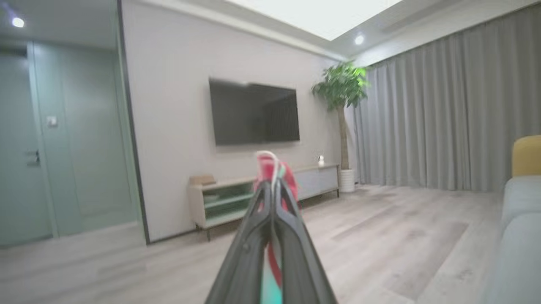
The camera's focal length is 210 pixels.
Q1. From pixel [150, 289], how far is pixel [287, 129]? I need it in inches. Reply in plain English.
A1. The Euclidean distance from pixel [150, 289] to pixel [287, 129] measures 85.0in.

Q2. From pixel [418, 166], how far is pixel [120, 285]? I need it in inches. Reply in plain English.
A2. The Euclidean distance from pixel [418, 166] to pixel [120, 285] measures 146.0in.

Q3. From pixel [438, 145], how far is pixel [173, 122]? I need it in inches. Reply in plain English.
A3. The Euclidean distance from pixel [438, 145] to pixel [173, 122] measures 131.1in.

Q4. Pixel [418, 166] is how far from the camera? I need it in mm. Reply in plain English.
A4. Measured from the camera, pixel [418, 166] is 3058mm away.

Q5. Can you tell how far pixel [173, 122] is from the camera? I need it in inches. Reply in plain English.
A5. In camera coordinates, pixel [173, 122] has a depth of 78.6in.

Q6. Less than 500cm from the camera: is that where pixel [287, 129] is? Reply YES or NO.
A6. YES

